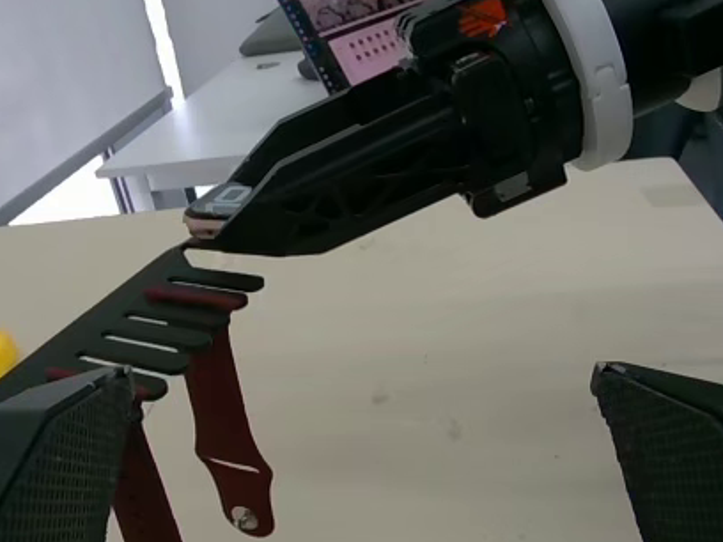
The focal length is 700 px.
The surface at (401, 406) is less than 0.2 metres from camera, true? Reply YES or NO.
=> NO
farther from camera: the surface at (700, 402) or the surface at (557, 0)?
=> The surface at (557, 0)
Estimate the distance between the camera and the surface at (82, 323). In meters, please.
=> 0.169 metres
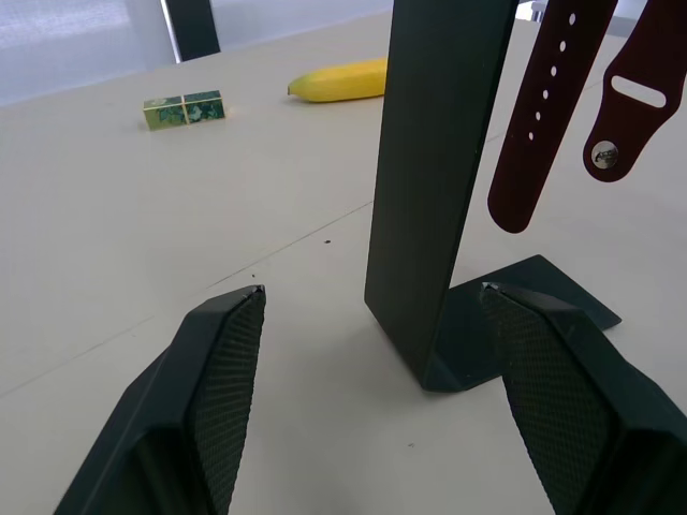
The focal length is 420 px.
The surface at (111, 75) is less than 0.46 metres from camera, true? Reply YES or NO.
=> NO
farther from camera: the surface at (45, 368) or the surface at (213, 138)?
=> The surface at (213, 138)
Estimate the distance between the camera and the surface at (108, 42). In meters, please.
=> 0.644 metres
